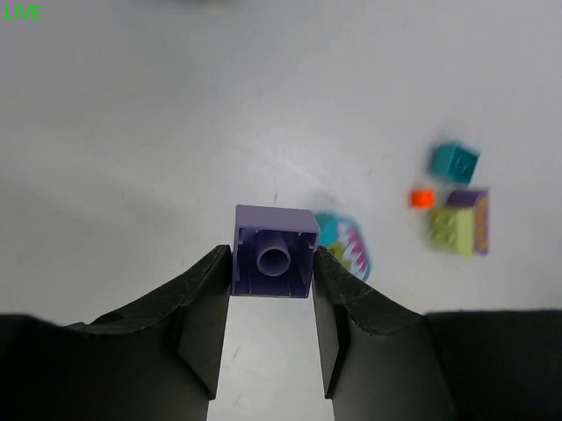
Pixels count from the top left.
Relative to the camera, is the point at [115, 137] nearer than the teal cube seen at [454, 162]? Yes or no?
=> yes
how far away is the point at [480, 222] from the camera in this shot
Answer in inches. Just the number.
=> 12.3
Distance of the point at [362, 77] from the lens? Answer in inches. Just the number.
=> 11.4
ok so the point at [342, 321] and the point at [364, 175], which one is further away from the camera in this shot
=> point at [364, 175]
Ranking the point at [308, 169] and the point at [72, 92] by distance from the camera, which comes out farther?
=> point at [308, 169]
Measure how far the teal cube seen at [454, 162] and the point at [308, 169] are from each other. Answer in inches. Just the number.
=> 5.4
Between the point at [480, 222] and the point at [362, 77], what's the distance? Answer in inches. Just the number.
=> 6.7
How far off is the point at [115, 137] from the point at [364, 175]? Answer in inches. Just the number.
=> 7.9
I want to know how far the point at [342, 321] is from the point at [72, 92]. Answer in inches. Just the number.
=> 9.3
